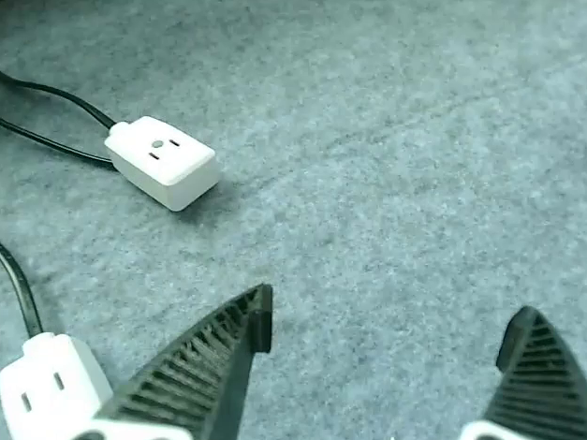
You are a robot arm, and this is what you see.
the point at x=255, y=427 observed depth: 15.6 cm
the point at x=200, y=379 observed depth: 8.5 cm
the point at x=564, y=284 observed depth: 16.8 cm
